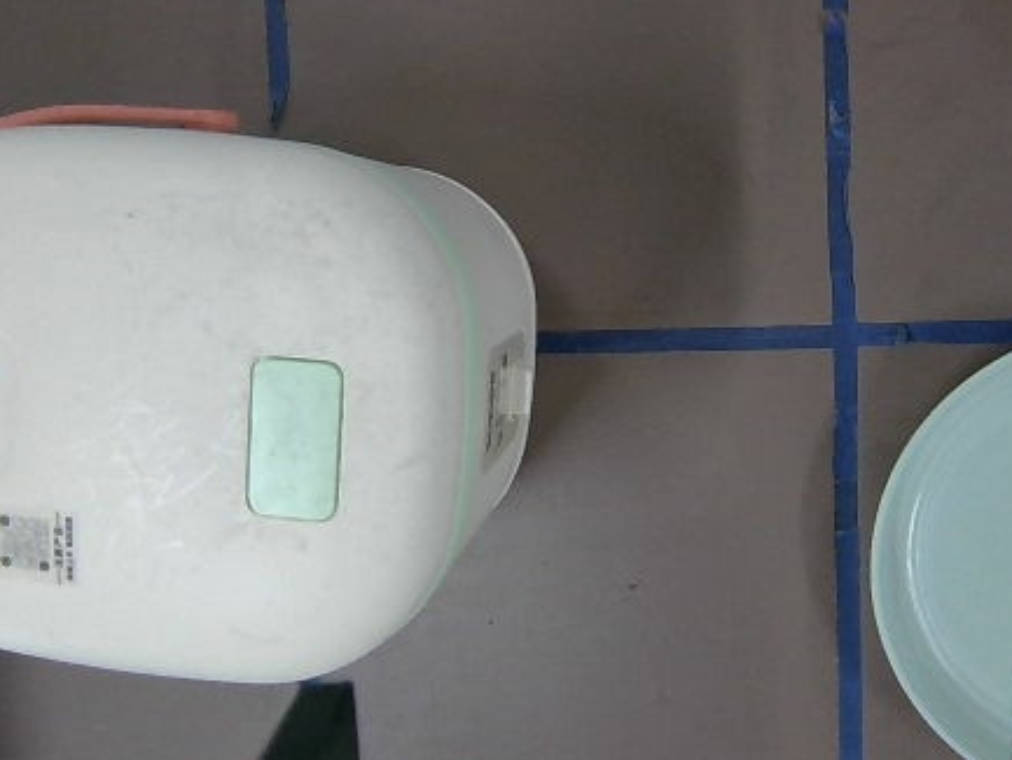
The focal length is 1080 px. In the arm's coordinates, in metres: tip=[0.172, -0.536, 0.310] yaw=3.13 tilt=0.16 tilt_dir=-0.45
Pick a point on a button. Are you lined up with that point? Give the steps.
Button: pixel (297, 394)
Where the gripper would land: (736, 420)
Error right in the image ≈ -0.115 m
Error up in the image ≈ 0.033 m
Image right, in the arm's axes = (cos(yaw), sin(yaw)) = (cos(3.13), sin(3.13)) = (-1.000, 0.012)
Image up, in the arm's axes = (-sin(yaw), cos(yaw)) = (-0.012, -1.000)
Move = error right × image right + error up × image up = -0.115 × (-1.000, 0.012) + 0.033 × (-0.012, -1.000) = (0.115, -0.034) m
Goal = tip + move = (0.172, -0.536) + (0.115, -0.034) = (0.287, -0.570) m
Distance to move = √(0.115² + (-0.034)²) = 0.120 m
Lined up (within 0.02 m)? 0.120 ≥ 0.02, so no
